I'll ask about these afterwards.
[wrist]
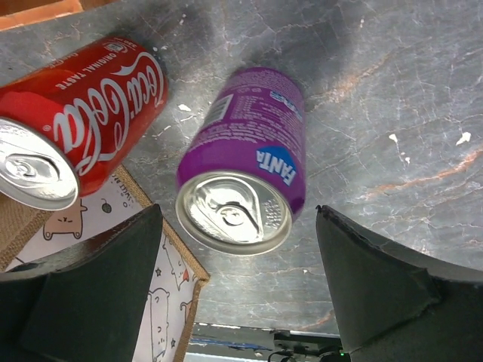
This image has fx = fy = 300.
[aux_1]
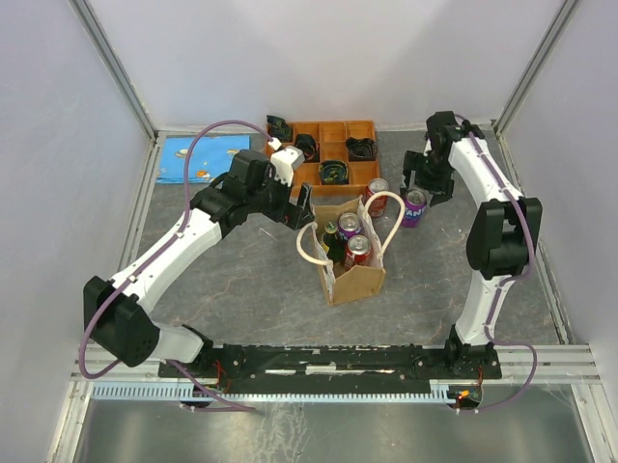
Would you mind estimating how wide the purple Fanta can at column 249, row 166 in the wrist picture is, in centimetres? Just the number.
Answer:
5.9
